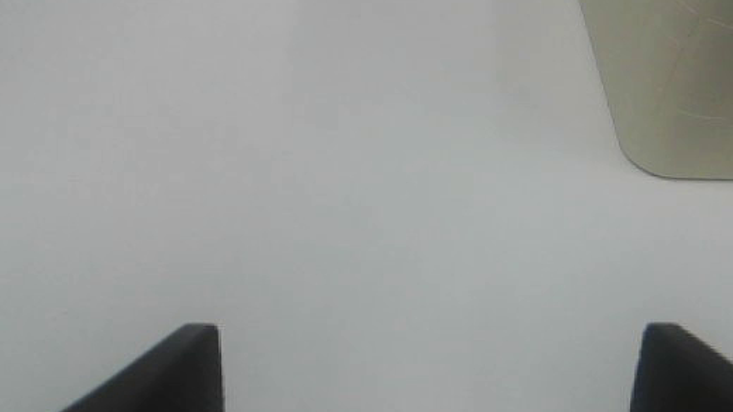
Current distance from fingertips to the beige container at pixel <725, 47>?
I'd put it at 0.320 m.
